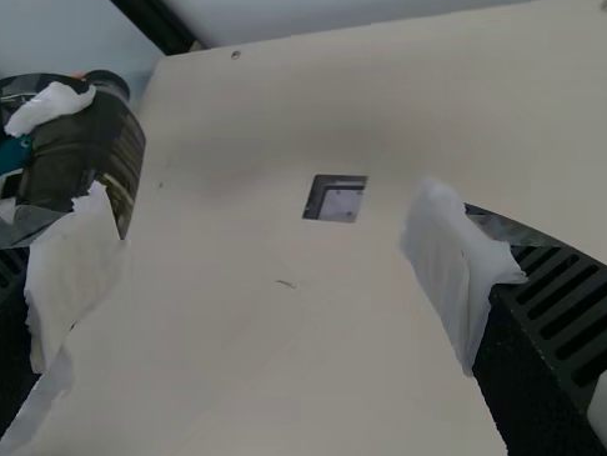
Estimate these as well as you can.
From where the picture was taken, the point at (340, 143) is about 524 mm away.
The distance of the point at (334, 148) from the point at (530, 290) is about 454 mm.
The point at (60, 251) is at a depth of 91 mm.
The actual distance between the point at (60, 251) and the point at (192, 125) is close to 600 mm.
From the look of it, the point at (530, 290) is 83 mm from the camera.
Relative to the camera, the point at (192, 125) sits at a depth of 663 mm.
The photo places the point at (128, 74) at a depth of 927 mm.
